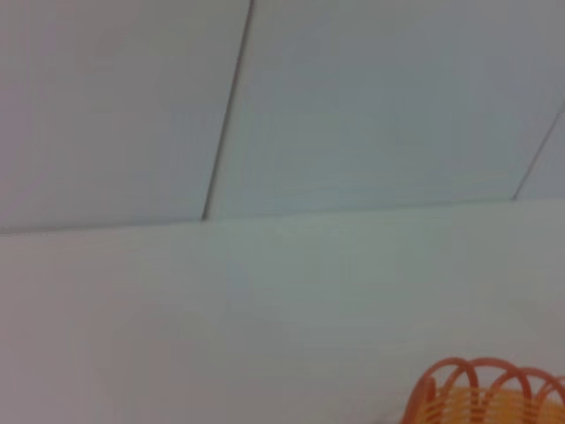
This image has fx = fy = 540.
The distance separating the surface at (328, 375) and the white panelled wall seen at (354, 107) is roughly 20.3 centimeters.
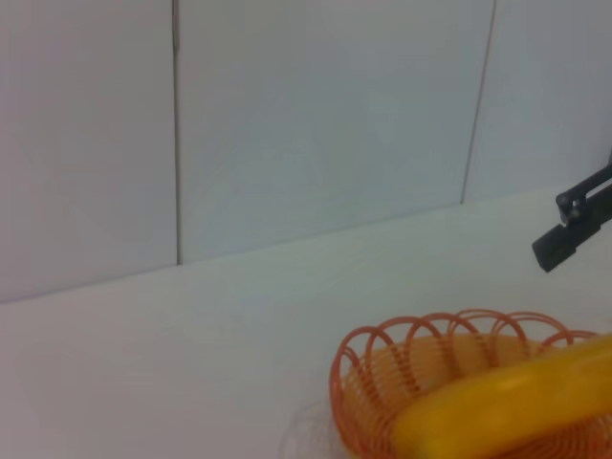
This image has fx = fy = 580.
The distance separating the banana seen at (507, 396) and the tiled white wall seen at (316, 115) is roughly 32.0 centimeters.
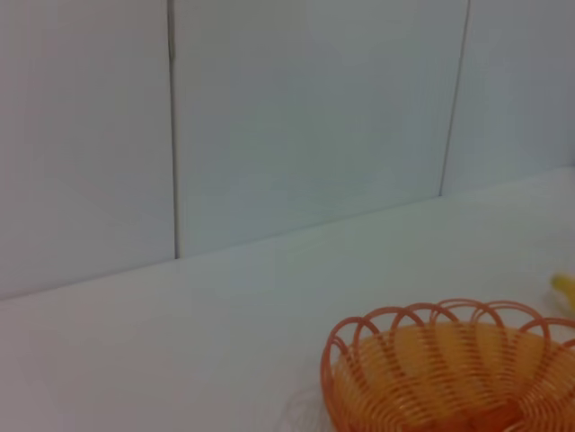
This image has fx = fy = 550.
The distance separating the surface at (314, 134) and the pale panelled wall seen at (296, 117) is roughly 3.2 centimeters.
